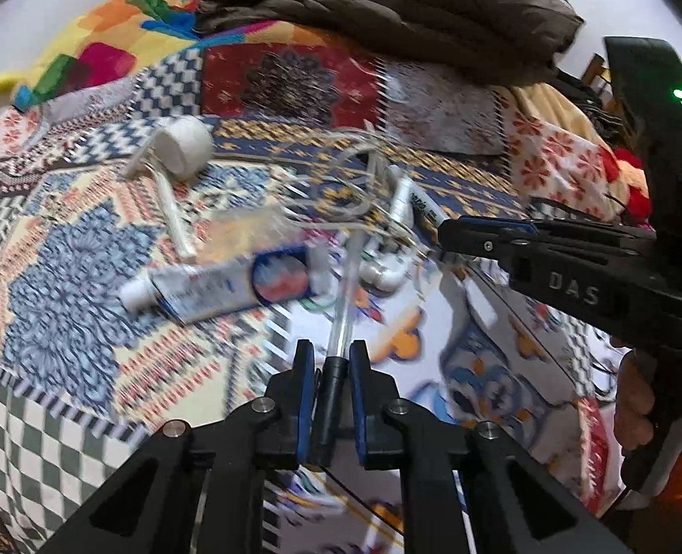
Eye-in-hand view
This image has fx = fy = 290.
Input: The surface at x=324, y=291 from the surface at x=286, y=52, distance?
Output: It comes to 0.272 m.
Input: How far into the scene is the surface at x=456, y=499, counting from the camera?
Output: It's about 0.044 m away.
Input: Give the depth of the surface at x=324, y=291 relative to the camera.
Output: The surface at x=324, y=291 sits about 0.145 m away.
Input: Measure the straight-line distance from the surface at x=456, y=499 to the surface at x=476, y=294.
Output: It comes to 0.140 m.
